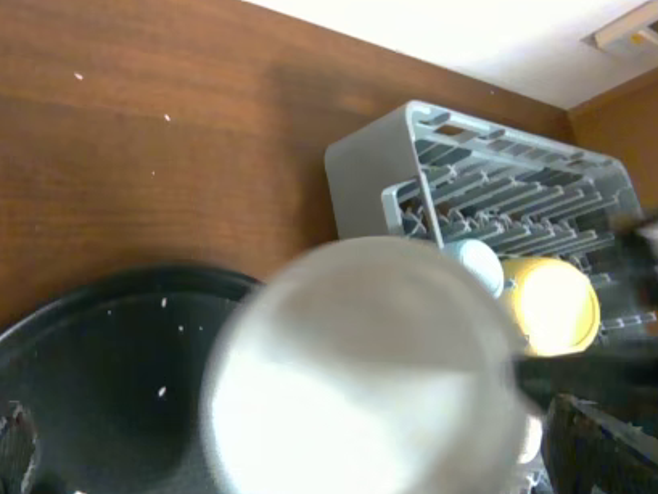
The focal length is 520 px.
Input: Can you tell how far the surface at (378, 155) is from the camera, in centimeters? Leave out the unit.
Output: 46.8
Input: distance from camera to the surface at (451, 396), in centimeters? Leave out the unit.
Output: 28.9
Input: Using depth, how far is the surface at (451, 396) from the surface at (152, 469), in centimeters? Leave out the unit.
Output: 19.1
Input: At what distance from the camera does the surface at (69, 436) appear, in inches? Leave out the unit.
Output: 11.8
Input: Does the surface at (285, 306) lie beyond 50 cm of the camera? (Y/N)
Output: N
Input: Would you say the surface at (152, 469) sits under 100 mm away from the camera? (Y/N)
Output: N
